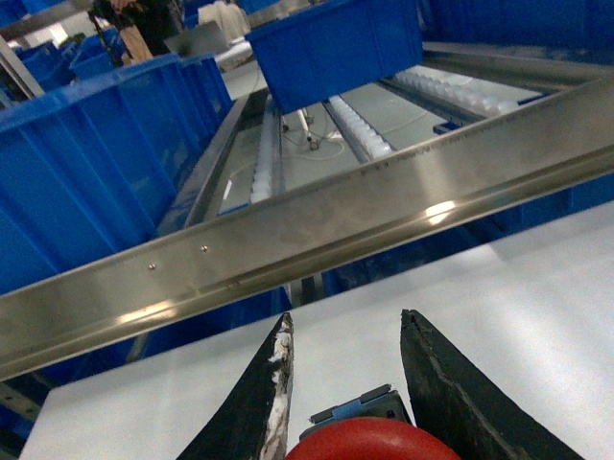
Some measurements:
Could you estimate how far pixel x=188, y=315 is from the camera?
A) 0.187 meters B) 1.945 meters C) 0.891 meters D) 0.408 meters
D
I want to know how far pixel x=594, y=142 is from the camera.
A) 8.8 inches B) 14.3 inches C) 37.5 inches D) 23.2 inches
B
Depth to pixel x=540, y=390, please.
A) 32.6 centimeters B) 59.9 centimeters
A
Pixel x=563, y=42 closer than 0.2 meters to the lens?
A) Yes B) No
B
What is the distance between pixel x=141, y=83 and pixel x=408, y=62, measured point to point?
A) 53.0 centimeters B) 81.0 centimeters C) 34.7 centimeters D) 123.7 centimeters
A
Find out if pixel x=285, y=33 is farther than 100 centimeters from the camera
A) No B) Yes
A
